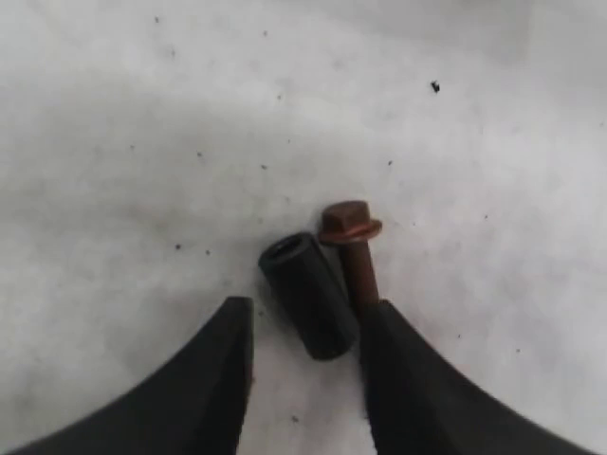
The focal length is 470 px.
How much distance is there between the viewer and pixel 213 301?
13.1 cm

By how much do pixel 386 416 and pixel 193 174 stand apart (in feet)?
0.258

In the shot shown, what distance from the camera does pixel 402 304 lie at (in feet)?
0.534

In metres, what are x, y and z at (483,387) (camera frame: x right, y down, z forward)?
(0.030, 0.030, 0.078)

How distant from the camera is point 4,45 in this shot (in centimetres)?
10.8

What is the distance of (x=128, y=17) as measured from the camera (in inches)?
4.75

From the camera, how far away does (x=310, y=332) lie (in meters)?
0.133

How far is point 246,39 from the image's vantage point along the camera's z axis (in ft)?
0.444

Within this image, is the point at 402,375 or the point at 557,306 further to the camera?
the point at 557,306

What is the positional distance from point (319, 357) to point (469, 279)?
0.239 ft

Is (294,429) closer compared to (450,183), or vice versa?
(294,429)

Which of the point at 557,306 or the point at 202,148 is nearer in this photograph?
the point at 202,148

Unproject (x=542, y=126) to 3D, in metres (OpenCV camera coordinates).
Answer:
(0.099, -0.034, 0.196)

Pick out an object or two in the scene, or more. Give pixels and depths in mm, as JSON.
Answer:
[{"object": "black sleeve", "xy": [310, 297], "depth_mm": 130}, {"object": "copper bolt", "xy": [353, 248], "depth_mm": 143}]

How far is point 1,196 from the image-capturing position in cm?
10.8

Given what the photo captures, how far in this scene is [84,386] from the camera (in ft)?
0.382

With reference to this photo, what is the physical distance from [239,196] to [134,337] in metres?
0.046

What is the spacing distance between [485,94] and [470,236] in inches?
2.16
